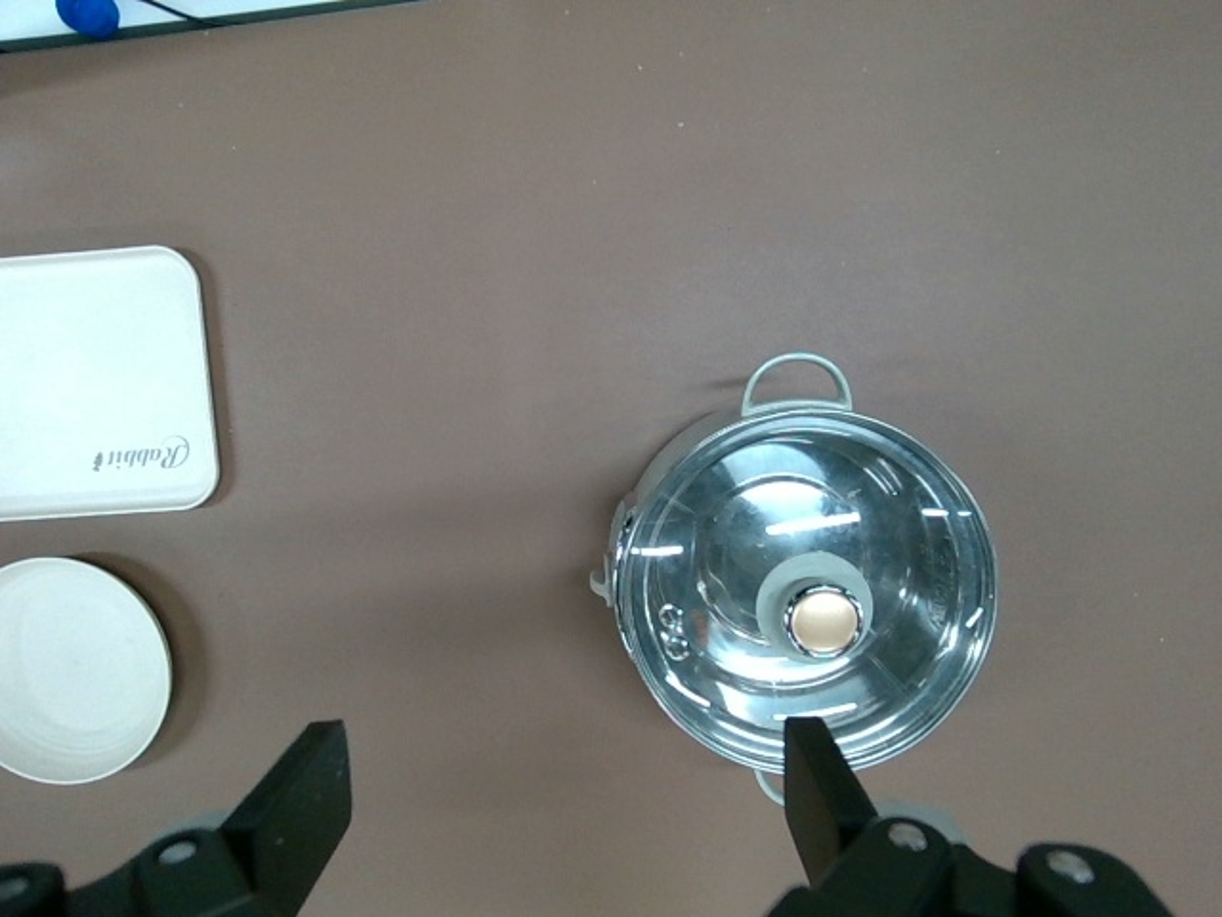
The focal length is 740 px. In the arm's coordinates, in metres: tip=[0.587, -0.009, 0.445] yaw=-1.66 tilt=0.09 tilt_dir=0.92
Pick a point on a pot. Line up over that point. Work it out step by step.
Pot: pixel (812, 587)
Where the gripper would land: (632, 518)
Offset right in the image ~ 0.105 m
Offset up in the image ~ -0.032 m
Image right, in the arm's axes = (cos(yaw), sin(yaw)) = (cos(-1.66), sin(-1.66)) = (-0.089, -0.996)
Image up, in the arm's axes = (-sin(yaw), cos(yaw)) = (0.996, -0.089)
Move = offset right * image right + offset up * image up = 0.105 * (-0.089, -0.996) + (-0.032) * (0.996, -0.089) = (-0.041, -0.102) m
New position = tip + move = (0.587, -0.009) + (-0.041, -0.102) = (0.546, -0.111) m
Length of the move = sqrt((-0.041)**2 + (-0.102)**2) = 0.110 m
Lined up to begin with (within 0.02 m)? 0.110 >= 0.02, so no
